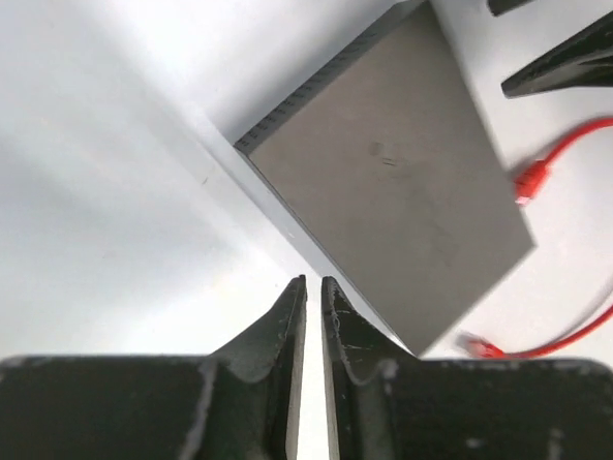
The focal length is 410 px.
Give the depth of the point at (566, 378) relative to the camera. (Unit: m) Approx. 0.03 m.
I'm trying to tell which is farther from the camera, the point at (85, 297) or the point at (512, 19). The point at (512, 19).
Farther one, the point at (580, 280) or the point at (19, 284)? The point at (580, 280).
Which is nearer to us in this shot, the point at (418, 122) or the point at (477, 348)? The point at (418, 122).
